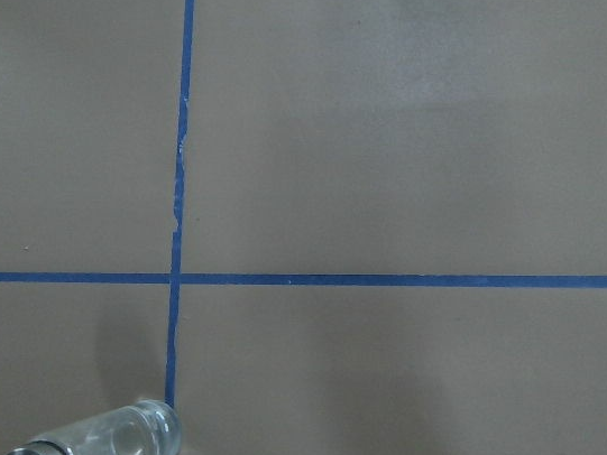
What is the depth value of the surface at [235, 402] in mm? A rough figure will do. -> 472mm
Work out how far the surface at [38, 228] is from the camera's viewpoint. Measure in mm. A rough figure will do. -> 538mm
Is the surface at [420, 34] farther from the camera than the surface at [591, 435], or is it the other way around? -> the surface at [420, 34]
Checking: how far is the surface at [123, 101] from the surface at [38, 228] in mm? A rough figure will do. -> 158mm
Camera distance of the surface at [183, 54] in mm? A rough figure will do. -> 529mm
